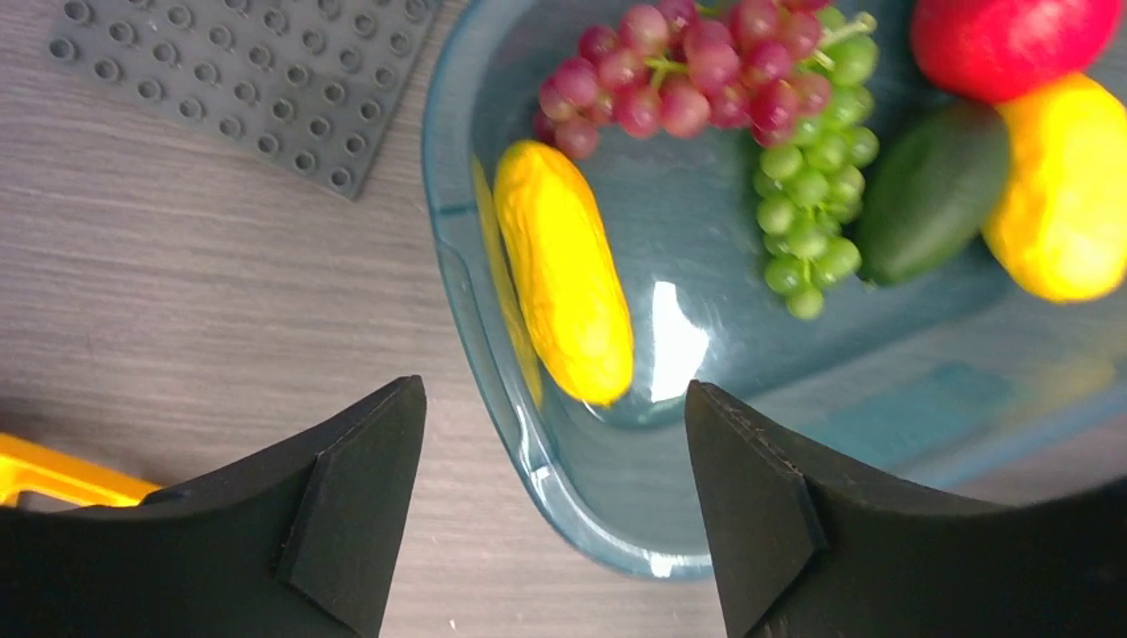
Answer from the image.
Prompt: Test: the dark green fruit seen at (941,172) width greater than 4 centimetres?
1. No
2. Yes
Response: 2.

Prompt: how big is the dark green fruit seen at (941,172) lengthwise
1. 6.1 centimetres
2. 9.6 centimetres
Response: 2.

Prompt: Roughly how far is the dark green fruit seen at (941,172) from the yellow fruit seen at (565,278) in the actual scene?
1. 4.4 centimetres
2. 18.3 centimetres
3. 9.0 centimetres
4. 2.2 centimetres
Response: 2.

